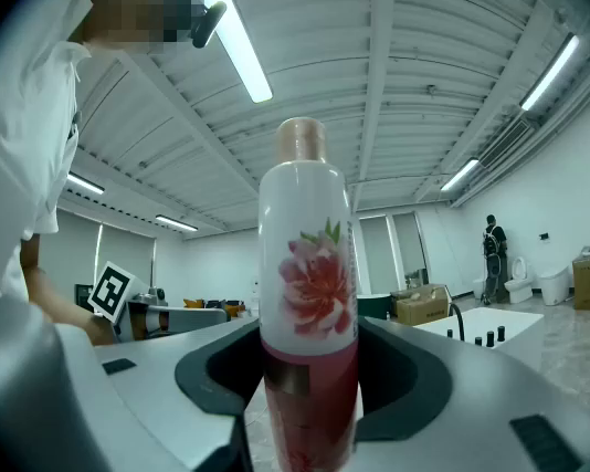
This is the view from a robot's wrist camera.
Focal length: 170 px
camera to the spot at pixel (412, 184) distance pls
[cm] 326 centimeters
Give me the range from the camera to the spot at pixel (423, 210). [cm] 387 centimeters
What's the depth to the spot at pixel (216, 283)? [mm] 4810 millimeters
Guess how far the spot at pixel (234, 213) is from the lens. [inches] 169 inches
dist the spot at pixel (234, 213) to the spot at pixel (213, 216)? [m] 0.61 meters
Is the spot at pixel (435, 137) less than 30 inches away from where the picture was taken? no
